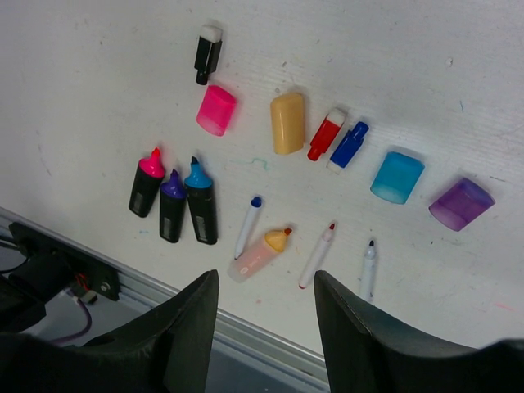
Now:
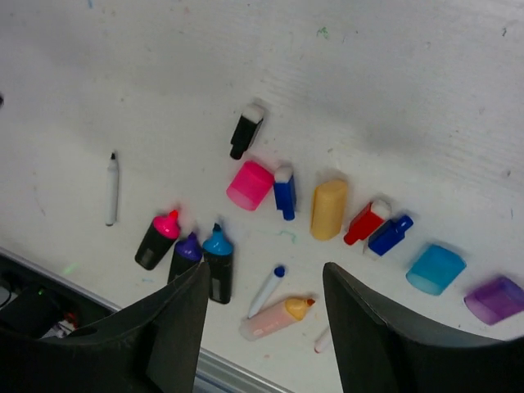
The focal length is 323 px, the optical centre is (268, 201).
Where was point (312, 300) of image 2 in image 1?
[289, 229]
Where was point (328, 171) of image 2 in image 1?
[286, 86]
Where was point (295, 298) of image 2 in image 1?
[275, 230]
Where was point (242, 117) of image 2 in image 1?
[201, 38]
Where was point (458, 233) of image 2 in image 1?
[415, 136]
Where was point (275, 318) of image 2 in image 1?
[257, 253]
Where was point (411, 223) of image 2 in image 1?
[366, 128]
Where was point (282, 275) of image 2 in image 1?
[258, 205]
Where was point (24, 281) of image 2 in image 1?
[39, 245]
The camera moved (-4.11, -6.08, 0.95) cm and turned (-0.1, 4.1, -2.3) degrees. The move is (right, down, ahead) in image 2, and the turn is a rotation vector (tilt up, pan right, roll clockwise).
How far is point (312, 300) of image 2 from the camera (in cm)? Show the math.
Match in image 1: (289, 229)
Lens distortion: small
With the camera's turn undone = (289, 229) rotated by (0.1, -4.1, 2.3) degrees = (265, 229)
Disparity in y = 229 - 300 = -71 px
Pixels from centre = 229 - 201 = 28 px
Depth = (focal length · move down - pixels from centre · move ahead) / disparity = (323 · (-6.08) - 28 · 0.95) / (-71) = (-1963.84 - 26.6) / (-71) = -1990.44 / (-71) = 28.0 cm
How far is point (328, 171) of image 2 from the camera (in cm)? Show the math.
Match in image 1: (286, 86)
Lens distortion: small
With the camera's turn undone = (286, 86) rotated by (0.1, -4.1, 2.3) degrees = (267, 86)
Disparity in y = 86 - 171 = -85 px
Pixels from centre = 86 - 201 = -115 px
Depth = (focal length · move down - pixels from centre · move ahead) / disparity = (323 · (-6.08) - (-115) · 0.95) / (-85) = (-1963.84 - (-109.25)) / (-85) = -1854.59 / (-85) = 21.8 cm
